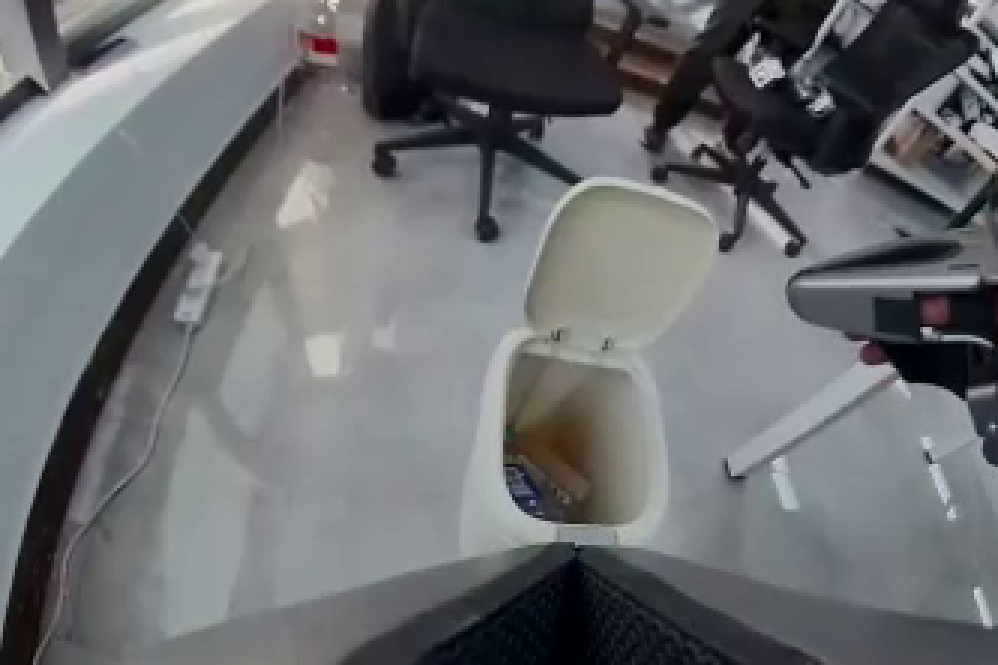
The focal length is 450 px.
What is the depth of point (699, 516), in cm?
90.0
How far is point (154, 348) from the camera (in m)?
0.711
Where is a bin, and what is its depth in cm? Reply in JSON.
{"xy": [567, 414], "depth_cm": 69.6}
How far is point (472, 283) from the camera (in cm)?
106.6
